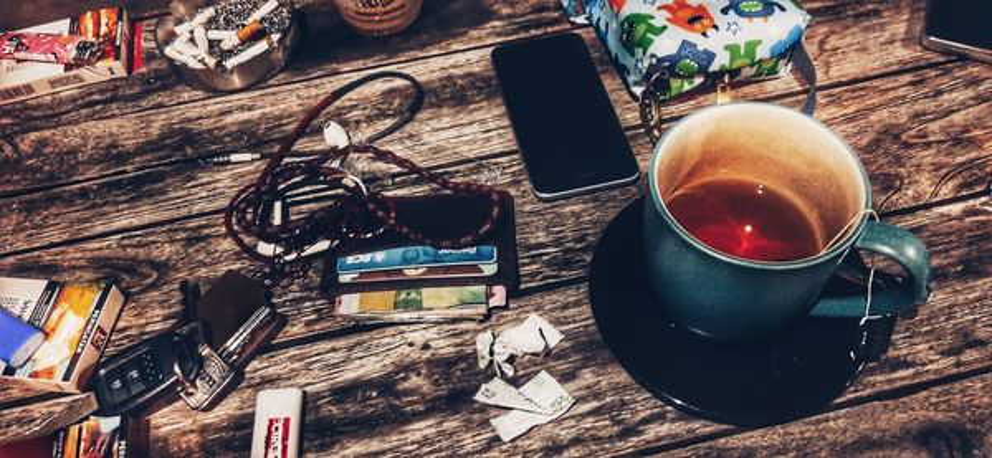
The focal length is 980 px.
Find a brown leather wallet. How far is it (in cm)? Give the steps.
Position in the image: (437, 227)
Endpoints: (324, 267), (515, 225)
Span in the image = √((515 - 324)² + (267 - 225)²) = 196 px
True span ≈ 11.1 cm
Distance = focal length × true span / span in the image = 980 × 11.1 / 196 = 55.5 cm
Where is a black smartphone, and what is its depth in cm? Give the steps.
Position in the image: (562, 118)
Endpoints: (526, 42), (597, 189)
Span in the image = √((597 - 526)² + (189 - 42)²) = 163 px
True span ≈ 10.1 cm
Distance = focal length × true span / span in the image = 980 × 10.1 / 163 = 60.7 cm
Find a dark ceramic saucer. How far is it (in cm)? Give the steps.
Position in the image: (721, 364)
Endpoints: (589, 295), (844, 387)
Span in the image = √((844 - 589)² + (387 - 295)²) = 271 px
True span ≈ 13.7 cm
Distance = focal length × true span / span in the image = 980 × 13.7 / 271 = 49.5 cm
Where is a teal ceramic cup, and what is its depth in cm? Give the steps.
Position in the image: (794, 176)
Endpoints: (648, 179), (926, 281)
Span in the image = √((926 - 648)² + (281 - 179)²) = 296 px
True span ≈ 14.1 cm
Distance = focal length × true span / span in the image = 980 × 14.1 / 296 = 46.7 cm
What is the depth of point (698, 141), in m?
0.485
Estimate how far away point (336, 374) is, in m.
0.532
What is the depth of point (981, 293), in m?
0.536
